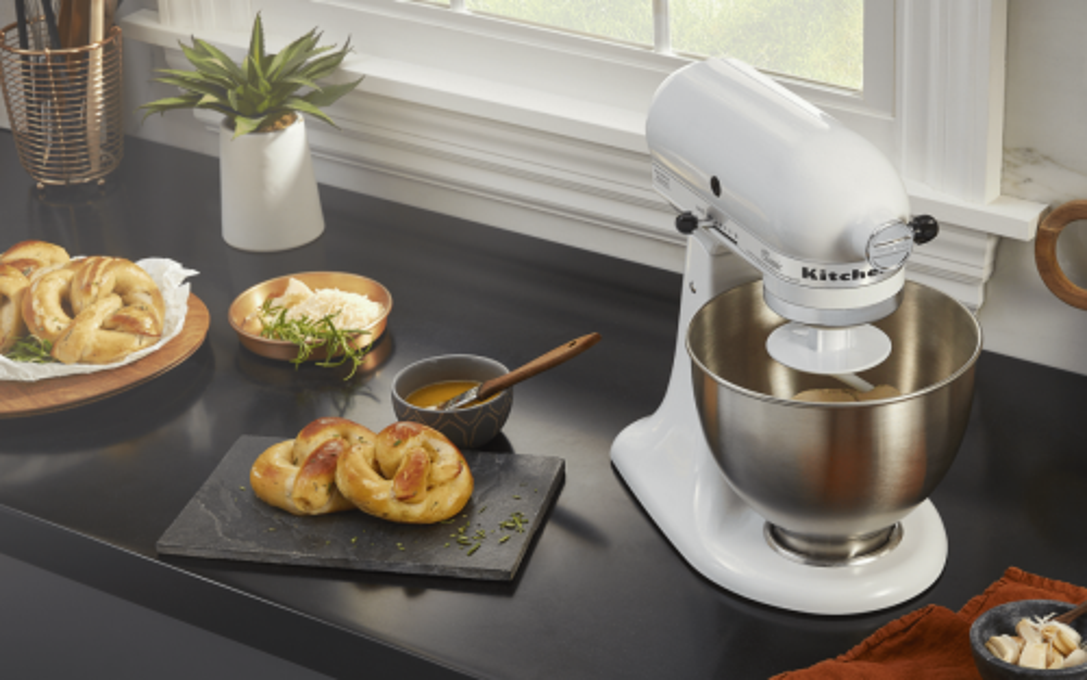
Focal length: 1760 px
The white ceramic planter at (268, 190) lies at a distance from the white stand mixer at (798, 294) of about 0.74 meters.
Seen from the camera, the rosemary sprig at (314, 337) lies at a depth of 1.56 meters.
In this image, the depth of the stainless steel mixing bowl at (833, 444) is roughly 1.18 meters.
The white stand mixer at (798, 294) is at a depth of 1.16 meters.
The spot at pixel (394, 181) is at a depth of 1.88 meters.
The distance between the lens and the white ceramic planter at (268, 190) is 1.74 meters.
